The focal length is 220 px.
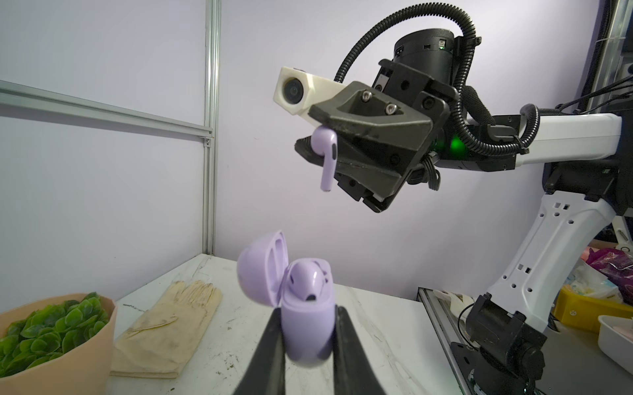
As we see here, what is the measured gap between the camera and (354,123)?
0.119m

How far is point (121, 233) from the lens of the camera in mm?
518

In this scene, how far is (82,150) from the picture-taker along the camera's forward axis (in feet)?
1.398

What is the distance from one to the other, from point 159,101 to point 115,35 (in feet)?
0.467

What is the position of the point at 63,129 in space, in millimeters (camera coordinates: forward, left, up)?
(397, 441, 109)

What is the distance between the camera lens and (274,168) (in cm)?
73.2

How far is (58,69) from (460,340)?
0.910m

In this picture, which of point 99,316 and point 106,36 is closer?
point 99,316

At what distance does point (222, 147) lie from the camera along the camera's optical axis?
763mm

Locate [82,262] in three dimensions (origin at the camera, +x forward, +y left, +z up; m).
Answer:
(0.448, 0.460, -0.129)

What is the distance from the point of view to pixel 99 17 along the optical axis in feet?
1.389

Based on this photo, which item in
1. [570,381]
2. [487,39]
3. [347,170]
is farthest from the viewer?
[487,39]

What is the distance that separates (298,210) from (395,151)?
1.935 ft

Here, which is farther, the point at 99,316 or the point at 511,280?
the point at 511,280

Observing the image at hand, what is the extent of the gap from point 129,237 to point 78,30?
39.8 cm

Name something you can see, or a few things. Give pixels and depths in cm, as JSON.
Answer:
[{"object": "pale glove", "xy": [168, 328], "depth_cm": 43.3}]

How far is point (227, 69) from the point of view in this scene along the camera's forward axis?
0.719 m

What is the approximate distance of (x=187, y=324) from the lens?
0.450m
